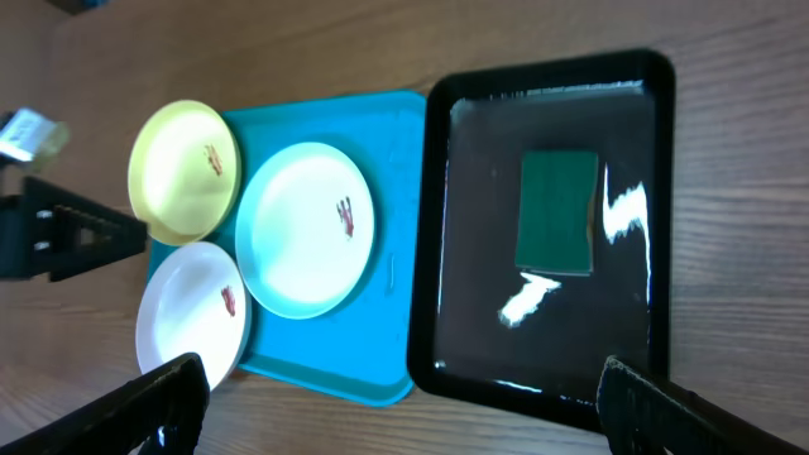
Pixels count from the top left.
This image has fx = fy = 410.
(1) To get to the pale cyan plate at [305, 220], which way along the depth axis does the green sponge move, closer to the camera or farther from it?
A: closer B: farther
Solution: B: farther
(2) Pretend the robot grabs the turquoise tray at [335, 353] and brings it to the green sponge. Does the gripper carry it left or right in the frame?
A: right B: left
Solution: A: right
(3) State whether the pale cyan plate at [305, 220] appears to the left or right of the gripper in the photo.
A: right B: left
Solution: B: left
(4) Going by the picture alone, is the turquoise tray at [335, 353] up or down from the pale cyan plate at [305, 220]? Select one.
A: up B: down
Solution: B: down
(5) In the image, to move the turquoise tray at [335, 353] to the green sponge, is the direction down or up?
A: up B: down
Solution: A: up
